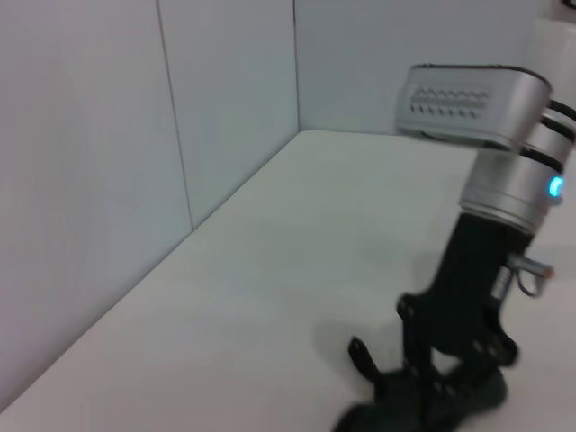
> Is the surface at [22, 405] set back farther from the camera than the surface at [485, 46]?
No.
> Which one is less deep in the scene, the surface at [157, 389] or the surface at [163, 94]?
The surface at [157, 389].
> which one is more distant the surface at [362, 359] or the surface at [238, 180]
The surface at [238, 180].
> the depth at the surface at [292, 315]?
54.0 cm.
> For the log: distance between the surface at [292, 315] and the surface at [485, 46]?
53.8 cm.
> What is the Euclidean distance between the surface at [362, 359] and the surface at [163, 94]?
34.3 cm.
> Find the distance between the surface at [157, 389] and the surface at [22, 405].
10.9 cm.
